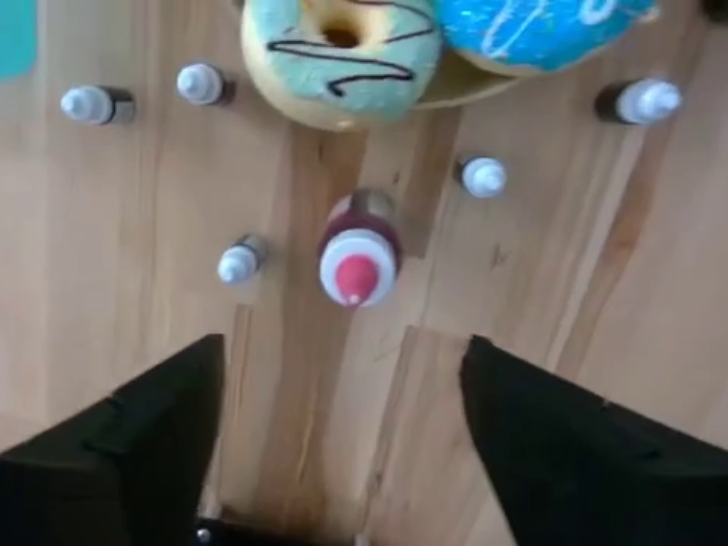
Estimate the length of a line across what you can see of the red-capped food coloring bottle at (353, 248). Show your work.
True size: about 3.0 cm
Endpoints: (320, 248), (401, 248)
Size in pixels = 401 - 320 = 81 px
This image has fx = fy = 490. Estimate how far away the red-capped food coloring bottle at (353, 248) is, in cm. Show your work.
Depth = focal length * true size / size in pixels = 490 * 3.0 / 81 = 18.1 cm
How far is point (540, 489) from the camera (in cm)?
7.8
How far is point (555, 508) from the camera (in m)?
0.07
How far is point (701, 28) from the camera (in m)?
0.22
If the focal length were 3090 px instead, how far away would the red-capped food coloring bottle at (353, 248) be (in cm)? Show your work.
Depth = focal length * true size / size in pixels = 3090 * 3.0 / 81 = 114.4 cm
